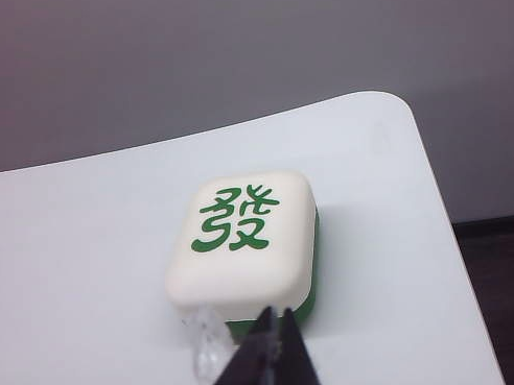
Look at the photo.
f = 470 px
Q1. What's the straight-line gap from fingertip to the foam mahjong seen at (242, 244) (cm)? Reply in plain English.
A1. 19.1 cm away.

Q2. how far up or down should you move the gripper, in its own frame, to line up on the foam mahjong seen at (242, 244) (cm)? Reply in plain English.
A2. It's 12.1 cm down.

